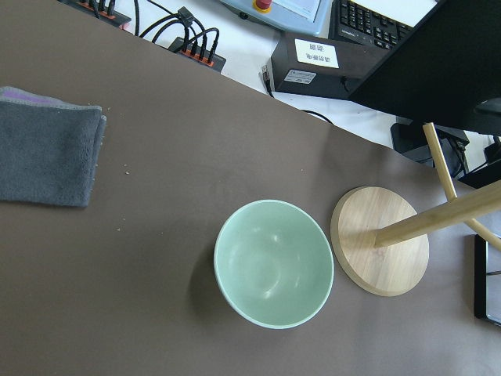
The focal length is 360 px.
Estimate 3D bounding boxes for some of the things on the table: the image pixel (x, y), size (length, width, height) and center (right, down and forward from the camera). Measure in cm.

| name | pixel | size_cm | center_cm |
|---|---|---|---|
| light green bowl | [274, 263] | [12.9, 12.7, 5.4] | [1.9, 8.6, 40.5] |

